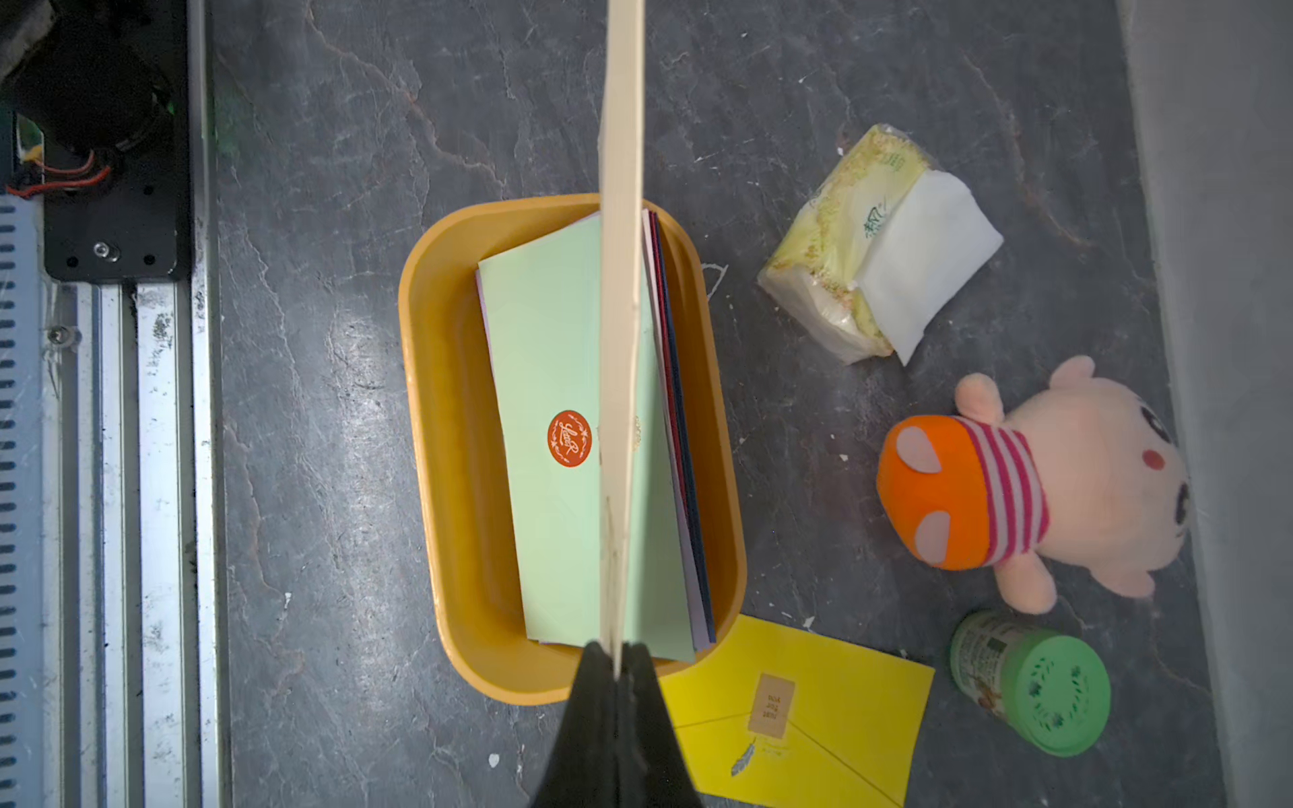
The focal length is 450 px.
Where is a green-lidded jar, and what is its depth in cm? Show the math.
Location: (1036, 687)
Opposite edges: (1000, 719), (1063, 635)
Size in the image = sqrt((1063 - 1000)^2 + (719 - 635)^2) = 105 px
Actual size: about 6.3 cm
Depth = focal length * actual size / size in the image = 450 * 6.3 / 105 = 27.0 cm
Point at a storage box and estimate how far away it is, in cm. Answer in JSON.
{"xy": [434, 420], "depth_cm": 24.8}
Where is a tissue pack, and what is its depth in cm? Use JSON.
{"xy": [839, 265], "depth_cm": 28.4}
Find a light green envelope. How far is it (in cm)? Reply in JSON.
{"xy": [545, 351], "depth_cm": 26.4}
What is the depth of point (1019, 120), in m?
0.367
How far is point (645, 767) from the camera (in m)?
0.065
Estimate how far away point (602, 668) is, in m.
0.085
